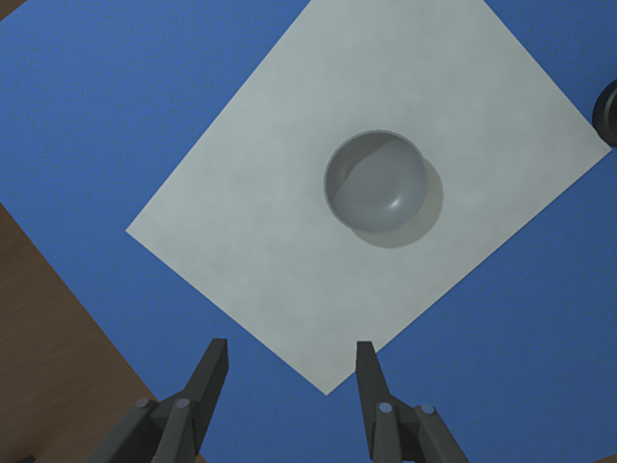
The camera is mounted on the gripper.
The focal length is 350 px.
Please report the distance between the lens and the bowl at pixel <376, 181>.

476mm, roughly.

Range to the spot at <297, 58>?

Around 444mm.

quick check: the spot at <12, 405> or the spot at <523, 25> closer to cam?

the spot at <523, 25>

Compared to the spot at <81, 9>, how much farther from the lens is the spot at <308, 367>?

Something like 122mm.

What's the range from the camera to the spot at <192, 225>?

I'd say 508mm.

